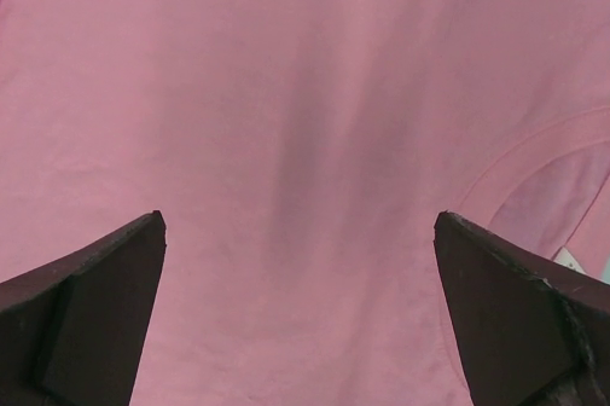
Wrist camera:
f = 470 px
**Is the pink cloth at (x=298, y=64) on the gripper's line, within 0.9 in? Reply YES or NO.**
NO

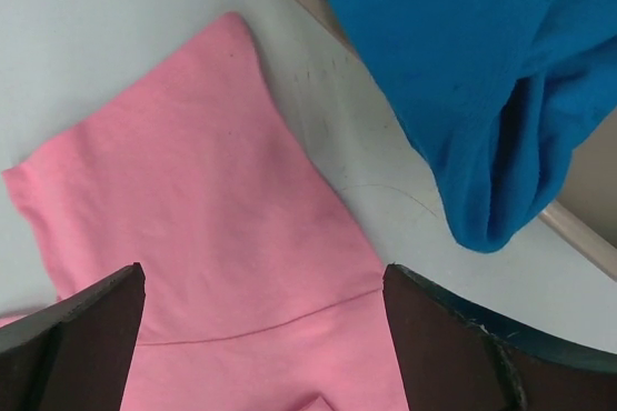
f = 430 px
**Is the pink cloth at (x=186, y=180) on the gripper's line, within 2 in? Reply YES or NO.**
NO

